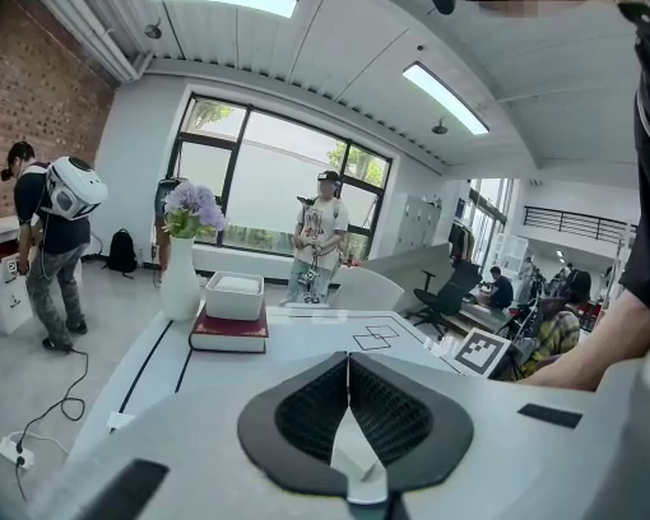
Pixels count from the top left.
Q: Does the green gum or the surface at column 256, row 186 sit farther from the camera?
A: Not found
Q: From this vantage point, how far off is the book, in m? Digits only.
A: 0.37
